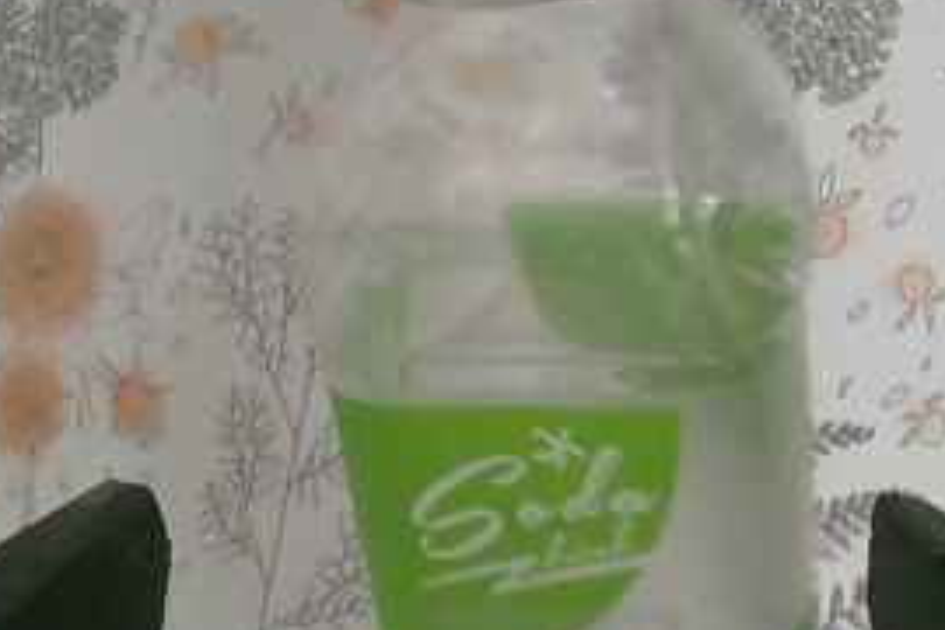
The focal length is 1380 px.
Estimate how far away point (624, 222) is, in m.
0.136
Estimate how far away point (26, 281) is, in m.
0.402
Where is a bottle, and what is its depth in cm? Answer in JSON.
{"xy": [554, 222], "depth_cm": 13.7}
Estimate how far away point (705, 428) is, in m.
0.145
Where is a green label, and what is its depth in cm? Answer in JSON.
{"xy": [505, 519], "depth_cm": 15.0}
